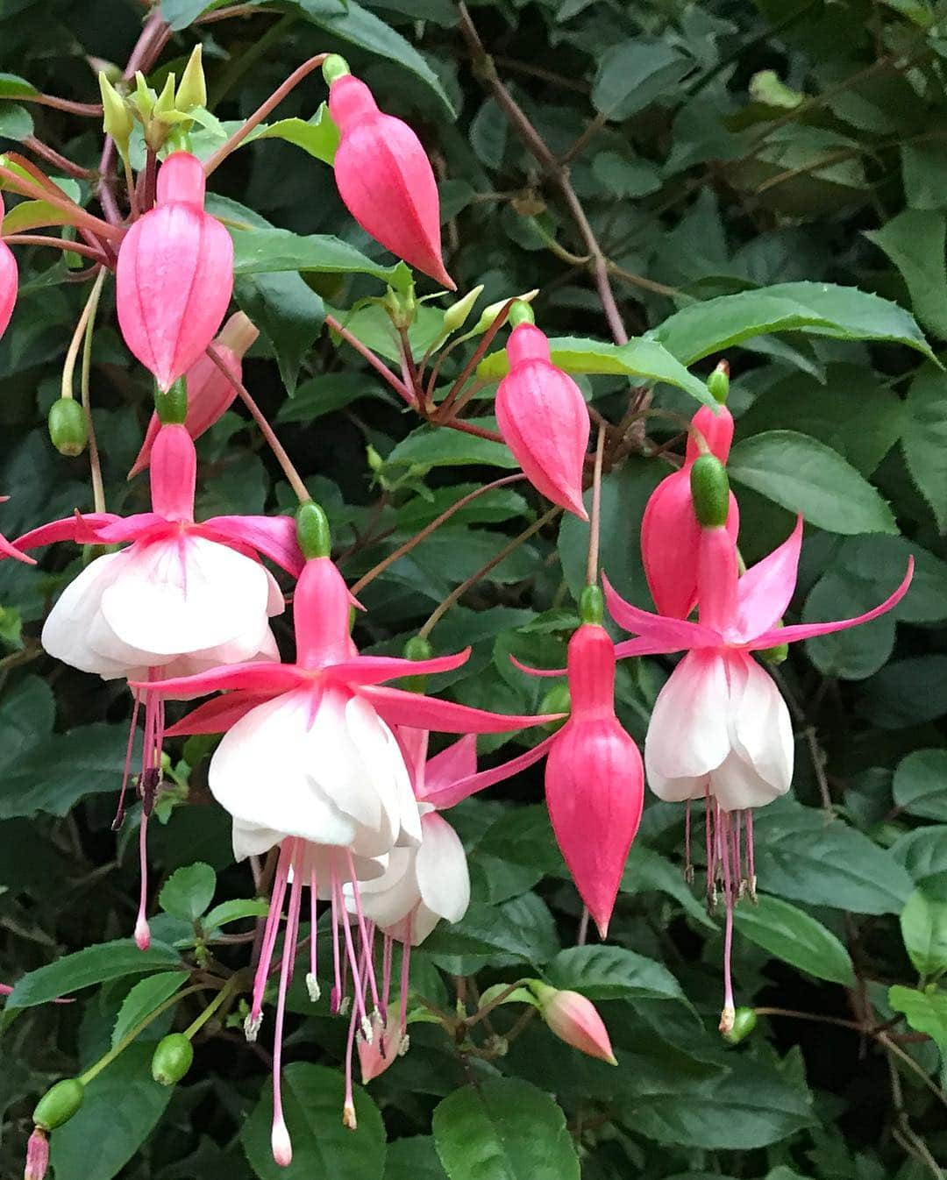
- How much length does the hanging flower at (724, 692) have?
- About 3.2 in.
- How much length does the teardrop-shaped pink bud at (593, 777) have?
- About 1.7 in.
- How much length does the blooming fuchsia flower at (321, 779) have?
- About 3.2 in.
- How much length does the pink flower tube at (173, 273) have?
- About 1.1 in.
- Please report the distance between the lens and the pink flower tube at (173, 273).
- About 7.3 in.
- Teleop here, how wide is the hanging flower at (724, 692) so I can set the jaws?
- About 1.5 in.
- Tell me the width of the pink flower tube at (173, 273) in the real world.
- About 0.6 in.
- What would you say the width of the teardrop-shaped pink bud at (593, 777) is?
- About 0.5 in.
